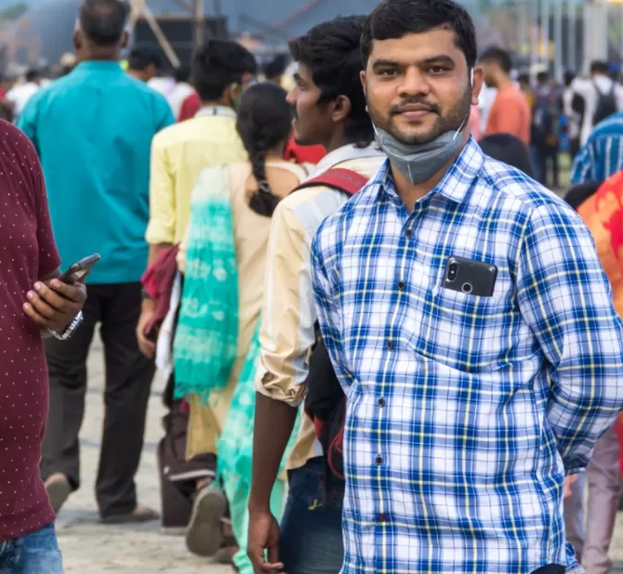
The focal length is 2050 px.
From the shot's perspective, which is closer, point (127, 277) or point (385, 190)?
point (385, 190)

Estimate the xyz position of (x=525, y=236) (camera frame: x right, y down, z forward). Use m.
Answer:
(0.32, -0.08, 3.07)

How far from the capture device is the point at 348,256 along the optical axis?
3.21 metres

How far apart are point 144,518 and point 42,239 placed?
436 cm

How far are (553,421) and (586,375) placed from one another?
0.32ft

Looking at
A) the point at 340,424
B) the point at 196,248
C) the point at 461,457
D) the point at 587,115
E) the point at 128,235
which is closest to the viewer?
the point at 461,457

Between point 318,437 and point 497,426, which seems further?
point 318,437

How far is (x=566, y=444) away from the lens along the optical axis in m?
3.19

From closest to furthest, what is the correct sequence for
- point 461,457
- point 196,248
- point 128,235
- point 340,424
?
point 461,457
point 340,424
point 196,248
point 128,235

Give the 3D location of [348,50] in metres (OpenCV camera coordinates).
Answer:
(0.07, -0.47, 4.09)

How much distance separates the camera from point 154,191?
7309mm

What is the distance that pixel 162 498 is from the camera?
7.57 m

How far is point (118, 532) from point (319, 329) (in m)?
4.16

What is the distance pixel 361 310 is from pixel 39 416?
56 centimetres

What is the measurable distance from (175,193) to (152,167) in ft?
0.60

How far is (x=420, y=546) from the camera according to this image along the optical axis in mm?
3089

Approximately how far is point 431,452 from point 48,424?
4.42 meters

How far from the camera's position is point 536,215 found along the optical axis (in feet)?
10.1

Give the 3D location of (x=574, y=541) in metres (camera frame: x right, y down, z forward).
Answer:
(0.85, 0.82, 6.75)

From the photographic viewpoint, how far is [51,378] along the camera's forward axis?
7.25 metres

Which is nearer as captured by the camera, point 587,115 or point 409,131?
point 409,131

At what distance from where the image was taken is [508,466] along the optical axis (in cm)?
308

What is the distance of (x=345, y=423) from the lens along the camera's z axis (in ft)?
10.7
